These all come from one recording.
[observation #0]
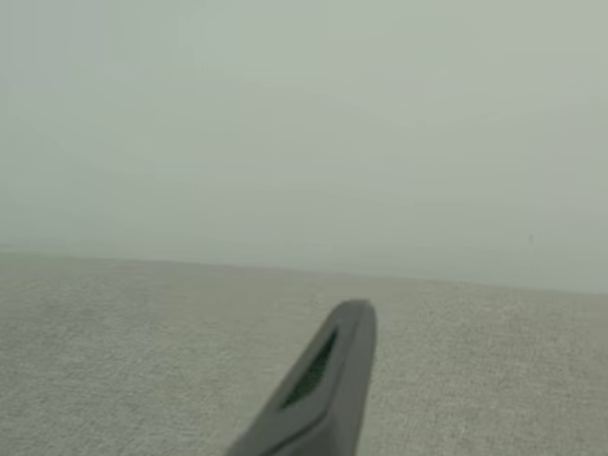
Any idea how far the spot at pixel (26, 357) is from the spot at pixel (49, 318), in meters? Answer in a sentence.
A straight line from the spot at pixel (26, 357) to the spot at pixel (49, 318) would be 0.050 m long.
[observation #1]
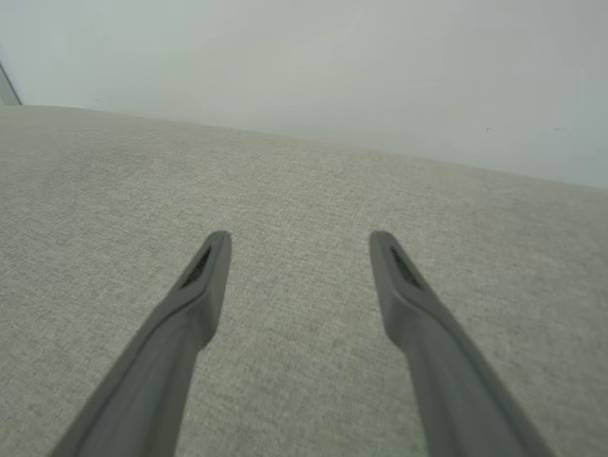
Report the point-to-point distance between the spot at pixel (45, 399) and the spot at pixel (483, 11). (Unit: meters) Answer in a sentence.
Measured in 3D, the distance from the spot at pixel (45, 399) to the spot at pixel (483, 11) is 0.450 m.
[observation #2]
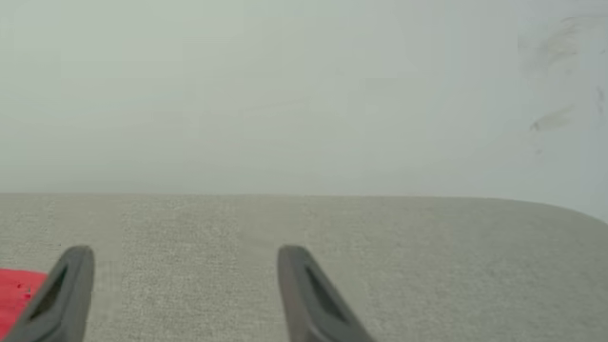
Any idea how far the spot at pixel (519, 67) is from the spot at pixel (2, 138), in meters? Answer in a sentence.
The estimated distance from the spot at pixel (2, 138) to the spot at pixel (519, 67) is 0.659 m.
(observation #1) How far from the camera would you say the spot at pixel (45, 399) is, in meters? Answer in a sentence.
The spot at pixel (45, 399) has a depth from the camera of 0.132 m.
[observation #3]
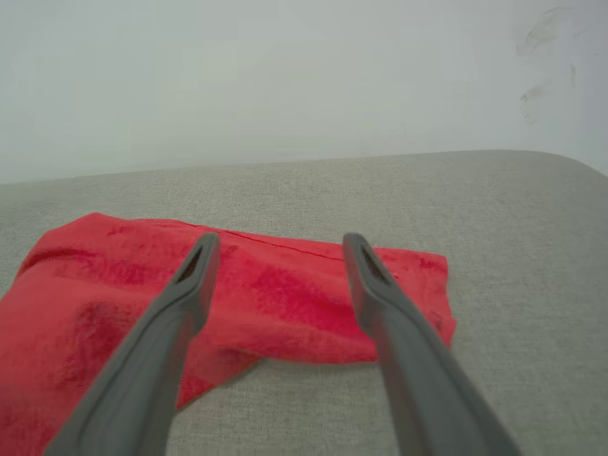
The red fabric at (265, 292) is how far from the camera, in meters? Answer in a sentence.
The red fabric at (265, 292) has a depth from the camera of 0.201 m.
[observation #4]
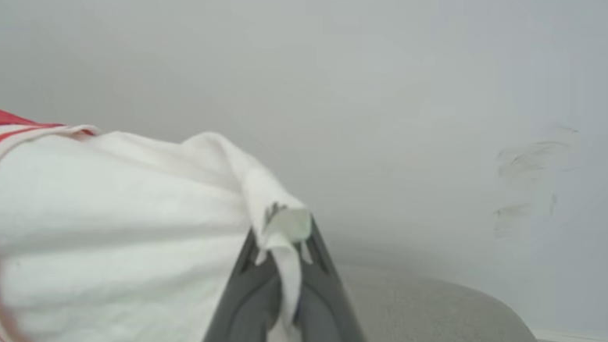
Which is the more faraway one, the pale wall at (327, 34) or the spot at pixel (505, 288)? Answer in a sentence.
Comparing the spot at pixel (505, 288) and the pale wall at (327, 34), the more distant object is the spot at pixel (505, 288).
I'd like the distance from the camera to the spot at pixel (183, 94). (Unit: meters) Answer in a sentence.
Relative to the camera, the spot at pixel (183, 94) sits at a depth of 0.483 m.
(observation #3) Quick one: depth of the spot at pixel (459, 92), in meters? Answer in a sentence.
By my estimate, the spot at pixel (459, 92) is 0.524 m from the camera.
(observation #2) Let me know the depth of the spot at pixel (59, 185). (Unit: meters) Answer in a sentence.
In camera coordinates, the spot at pixel (59, 185) has a depth of 0.614 m.
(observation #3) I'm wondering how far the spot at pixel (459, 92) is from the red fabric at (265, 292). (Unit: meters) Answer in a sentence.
Taking depth into account, the red fabric at (265, 292) and the spot at pixel (459, 92) are 0.504 m apart.
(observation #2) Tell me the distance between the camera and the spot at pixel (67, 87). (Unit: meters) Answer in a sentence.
The scene depth at the spot at pixel (67, 87) is 0.566 m.
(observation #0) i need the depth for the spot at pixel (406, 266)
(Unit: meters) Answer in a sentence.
Along the camera's viewing axis, the spot at pixel (406, 266) is 0.674 m out.
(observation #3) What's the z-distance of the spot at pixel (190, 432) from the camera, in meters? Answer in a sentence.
The camera sees the spot at pixel (190, 432) at a depth of 0.160 m.
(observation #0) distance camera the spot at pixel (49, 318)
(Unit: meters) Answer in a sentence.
Relative to the camera, the spot at pixel (49, 318) sits at a depth of 0.486 m.
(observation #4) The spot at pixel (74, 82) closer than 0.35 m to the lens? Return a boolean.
false
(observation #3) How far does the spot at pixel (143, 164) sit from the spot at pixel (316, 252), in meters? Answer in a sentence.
distance from the spot at pixel (316, 252) to the spot at pixel (143, 164) is roughly 0.527 m
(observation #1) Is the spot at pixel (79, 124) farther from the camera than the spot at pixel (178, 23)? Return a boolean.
false
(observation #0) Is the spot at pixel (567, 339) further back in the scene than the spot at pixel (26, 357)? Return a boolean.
false
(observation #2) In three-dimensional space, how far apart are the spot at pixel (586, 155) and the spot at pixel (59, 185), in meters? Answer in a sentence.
The actual distance between the spot at pixel (586, 155) and the spot at pixel (59, 185) is close to 0.694 m.
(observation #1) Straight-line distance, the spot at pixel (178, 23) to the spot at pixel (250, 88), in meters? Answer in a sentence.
The actual distance between the spot at pixel (178, 23) and the spot at pixel (250, 88) is close to 0.141 m.
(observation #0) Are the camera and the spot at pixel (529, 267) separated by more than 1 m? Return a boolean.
false
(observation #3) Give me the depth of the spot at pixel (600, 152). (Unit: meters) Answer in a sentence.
The spot at pixel (600, 152) is at a depth of 0.576 m.
